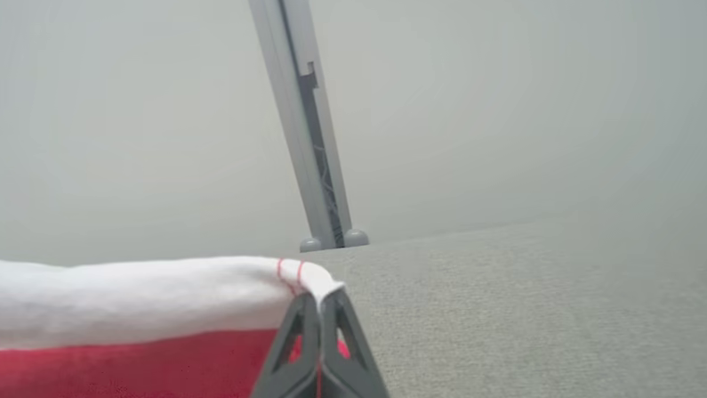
How far is the point at [587, 115] from me, looking through this camera?
=> Roughly 24.7 in
What's the distance to the point at [617, 260] from the camera position?
=> Roughly 12.5 in
Let me know the depth of the point at [228, 55].
=> Roughly 24.2 in
Let me know the depth of the point at [89, 239].
=> Roughly 28.6 in
